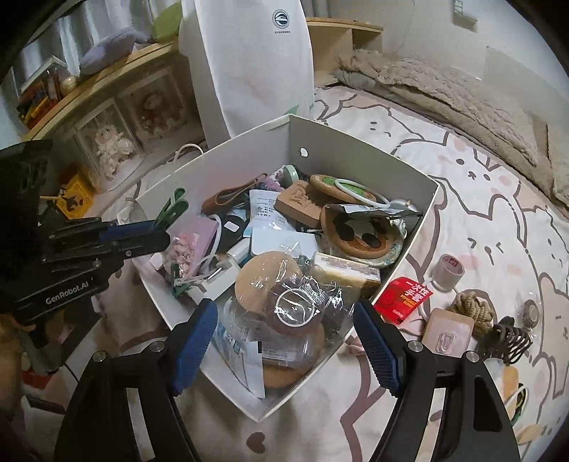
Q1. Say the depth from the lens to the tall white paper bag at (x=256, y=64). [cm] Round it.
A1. 29 cm

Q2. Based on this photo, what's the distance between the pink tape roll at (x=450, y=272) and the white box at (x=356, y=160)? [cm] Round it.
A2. 21 cm

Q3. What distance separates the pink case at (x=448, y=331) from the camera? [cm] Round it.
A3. 19 cm

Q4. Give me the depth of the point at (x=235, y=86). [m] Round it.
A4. 0.30 m

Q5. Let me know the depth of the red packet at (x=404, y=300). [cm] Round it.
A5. 23 cm

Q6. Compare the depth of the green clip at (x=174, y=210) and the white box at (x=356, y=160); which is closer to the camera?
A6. the green clip

